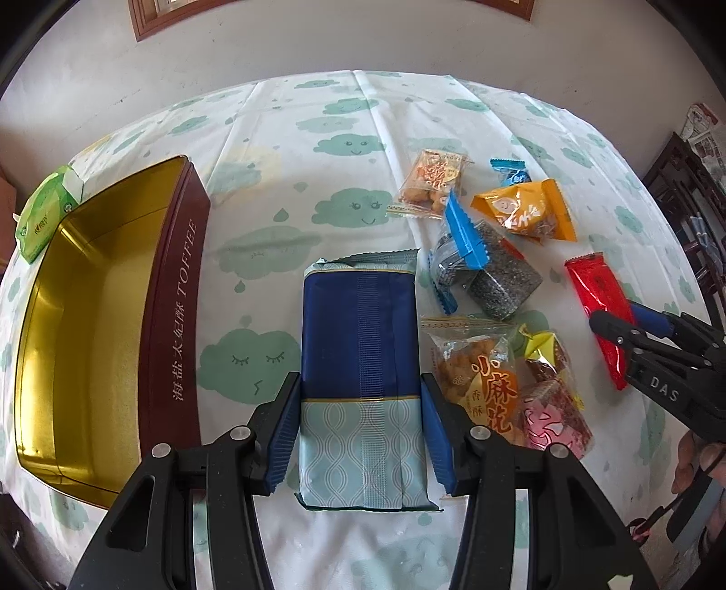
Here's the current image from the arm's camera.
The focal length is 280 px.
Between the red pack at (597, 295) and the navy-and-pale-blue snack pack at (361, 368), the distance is 0.19m.
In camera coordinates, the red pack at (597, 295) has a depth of 0.16m.
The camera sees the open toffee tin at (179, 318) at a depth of 0.14m.
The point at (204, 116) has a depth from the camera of 0.29m.
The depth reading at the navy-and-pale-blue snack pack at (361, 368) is 0.11m.
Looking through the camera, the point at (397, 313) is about 0.12m away.
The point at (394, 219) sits 0.19m from the camera.
